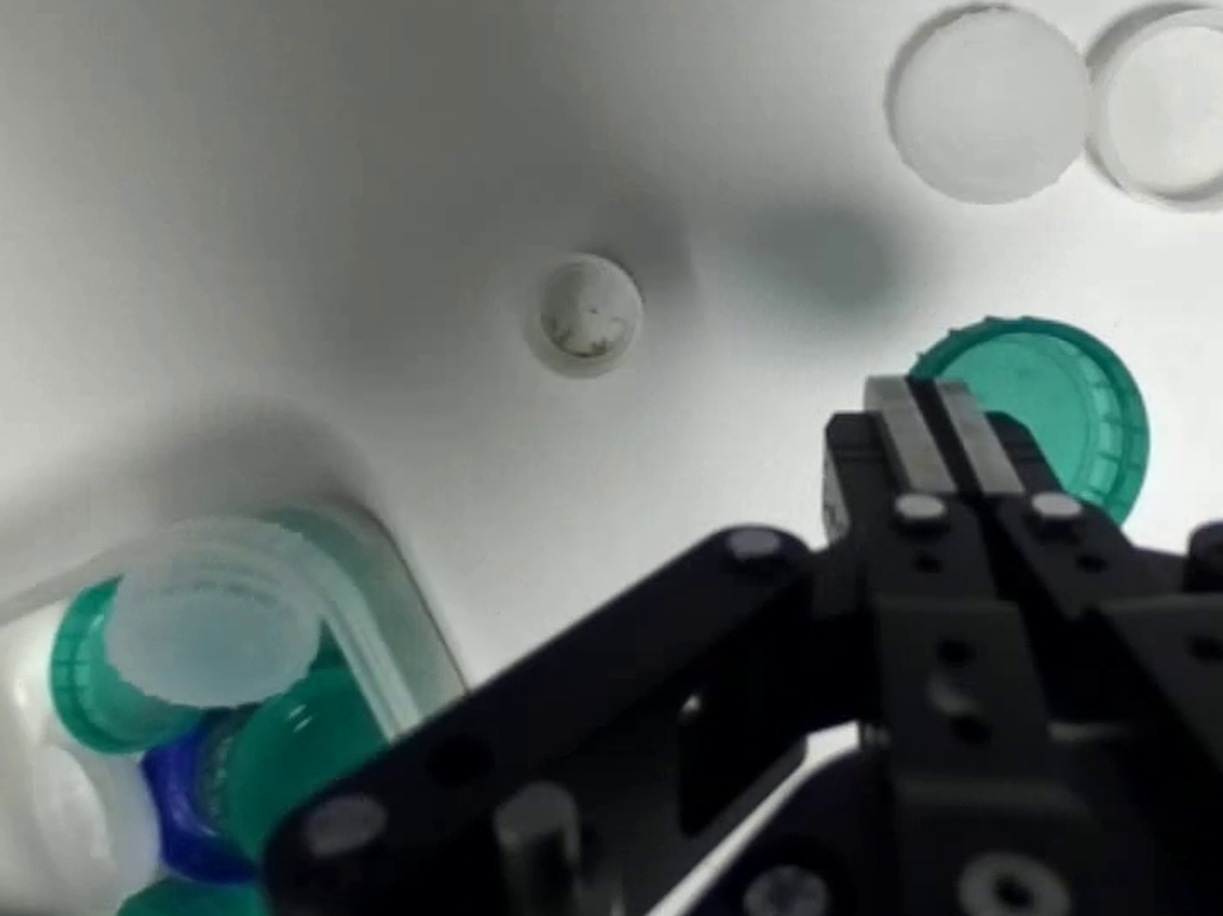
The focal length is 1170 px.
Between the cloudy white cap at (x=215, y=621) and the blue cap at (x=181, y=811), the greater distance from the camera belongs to the blue cap.
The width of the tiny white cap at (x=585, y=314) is 2.5 cm.
